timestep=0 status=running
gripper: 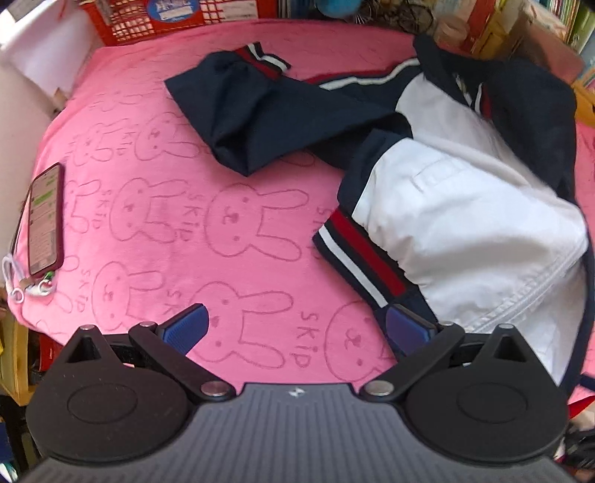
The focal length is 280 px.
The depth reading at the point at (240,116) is 260 millimeters.
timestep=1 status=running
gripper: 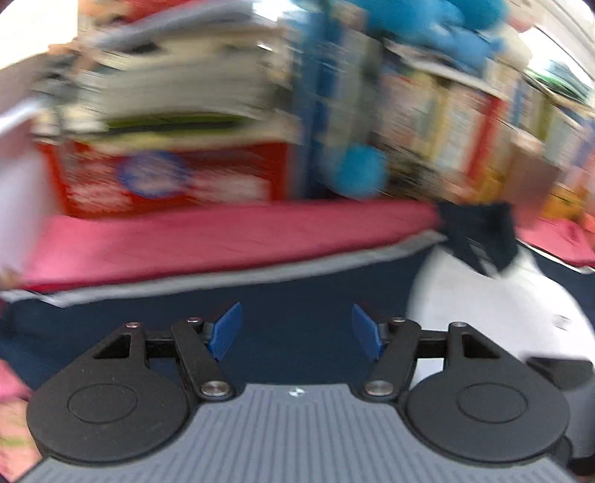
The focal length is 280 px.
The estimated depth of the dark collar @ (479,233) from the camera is 348 millimeters.
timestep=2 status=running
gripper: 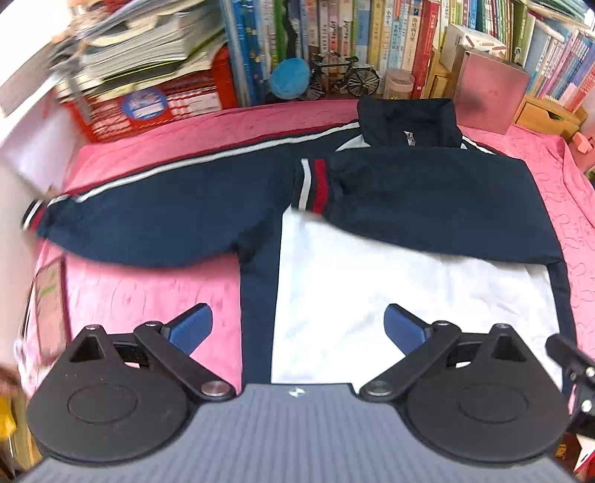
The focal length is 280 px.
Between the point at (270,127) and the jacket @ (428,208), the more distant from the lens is the point at (270,127).
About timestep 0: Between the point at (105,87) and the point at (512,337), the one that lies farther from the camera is the point at (105,87).
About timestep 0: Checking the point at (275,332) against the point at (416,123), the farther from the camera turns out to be the point at (416,123).
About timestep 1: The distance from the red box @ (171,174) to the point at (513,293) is 490 millimeters.
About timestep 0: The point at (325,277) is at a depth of 263 millimeters.
